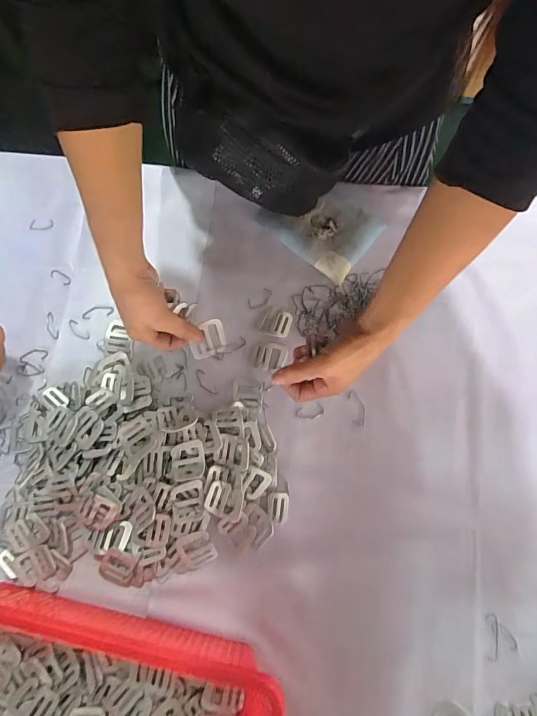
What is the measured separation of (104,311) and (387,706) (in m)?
0.604

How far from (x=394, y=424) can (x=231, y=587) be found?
0.943ft

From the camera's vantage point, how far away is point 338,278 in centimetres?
53.4

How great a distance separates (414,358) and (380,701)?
40.5 cm

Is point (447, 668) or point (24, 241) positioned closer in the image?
point (447, 668)

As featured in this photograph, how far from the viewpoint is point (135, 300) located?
37.5 centimetres

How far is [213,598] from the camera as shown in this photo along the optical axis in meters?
0.468

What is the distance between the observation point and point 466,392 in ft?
1.672

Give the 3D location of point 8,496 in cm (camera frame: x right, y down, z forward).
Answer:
(-33.2, 17.8, 49.2)

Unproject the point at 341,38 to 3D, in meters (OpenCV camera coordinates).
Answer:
(0.056, -0.244, 0.294)

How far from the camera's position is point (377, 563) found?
470mm

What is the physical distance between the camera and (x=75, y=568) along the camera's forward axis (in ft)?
1.543

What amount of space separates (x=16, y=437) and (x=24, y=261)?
10.05 inches

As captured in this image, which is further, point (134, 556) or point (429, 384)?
point (429, 384)

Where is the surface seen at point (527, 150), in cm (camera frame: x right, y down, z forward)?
(17.6, -14.1, 26.1)

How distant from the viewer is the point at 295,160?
36.7 centimetres

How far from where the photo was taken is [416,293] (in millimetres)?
337

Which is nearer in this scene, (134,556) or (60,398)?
(134,556)

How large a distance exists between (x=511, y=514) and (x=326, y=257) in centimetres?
40.3

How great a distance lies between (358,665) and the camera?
1.469 feet

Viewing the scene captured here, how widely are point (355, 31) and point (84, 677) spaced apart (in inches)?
26.27
